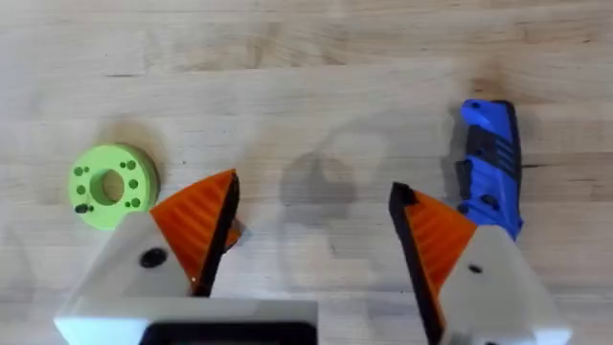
Prompt: How far does the camera sit from point (23,227) in inches? Roughly is fine. Say it as you would aloud.
Response: Fifteen inches.

Prompt: what depth is point (63,91) at
Answer in inches. Roughly is fine. Say it as you would aloud.
Response: Fifteen inches.

Prompt: distance from camera to the blue screwdriver at (488,157) in inches? Roughly is fine. Say it as you would aloud.
Response: Twelve inches.

